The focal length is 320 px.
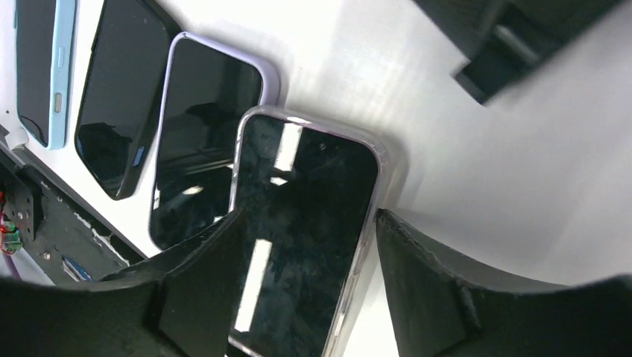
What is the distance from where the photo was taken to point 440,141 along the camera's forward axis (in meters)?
0.132

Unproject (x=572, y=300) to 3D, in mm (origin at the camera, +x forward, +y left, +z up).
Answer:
(40, -32, -15)

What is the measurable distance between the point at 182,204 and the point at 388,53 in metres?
0.154

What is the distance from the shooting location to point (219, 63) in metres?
0.171

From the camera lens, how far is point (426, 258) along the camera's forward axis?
0.088 metres

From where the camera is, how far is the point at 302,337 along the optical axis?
17.1cm

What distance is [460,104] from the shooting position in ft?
0.413

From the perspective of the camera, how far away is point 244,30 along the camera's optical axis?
0.172 meters

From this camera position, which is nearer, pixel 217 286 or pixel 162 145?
pixel 217 286

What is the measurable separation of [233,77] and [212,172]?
0.056 m

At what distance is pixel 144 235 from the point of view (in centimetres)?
26.0

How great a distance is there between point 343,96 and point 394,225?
2.61 inches

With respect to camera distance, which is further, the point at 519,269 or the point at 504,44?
the point at 519,269

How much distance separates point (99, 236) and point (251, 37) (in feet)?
0.816

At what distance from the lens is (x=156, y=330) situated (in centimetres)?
6.3

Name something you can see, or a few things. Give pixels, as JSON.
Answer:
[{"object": "flat clear-cased phone", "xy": [302, 223]}]

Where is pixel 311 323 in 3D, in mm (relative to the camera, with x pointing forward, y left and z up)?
(166, 2, -74)

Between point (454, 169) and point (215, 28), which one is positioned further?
point (215, 28)
